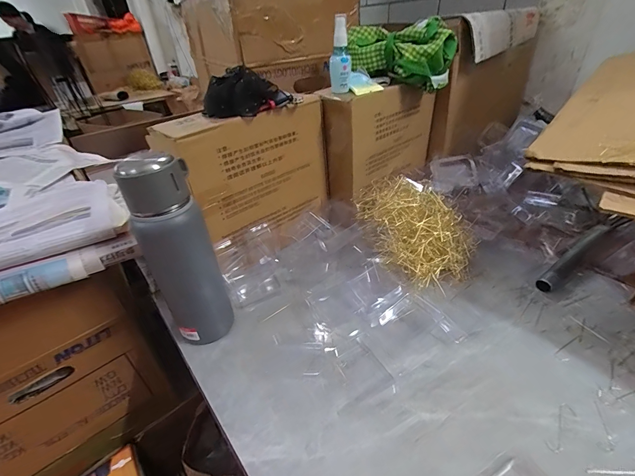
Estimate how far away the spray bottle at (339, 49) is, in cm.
55.4
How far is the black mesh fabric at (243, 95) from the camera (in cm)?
49.9
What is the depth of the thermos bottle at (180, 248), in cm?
41.7
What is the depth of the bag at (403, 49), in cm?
62.2
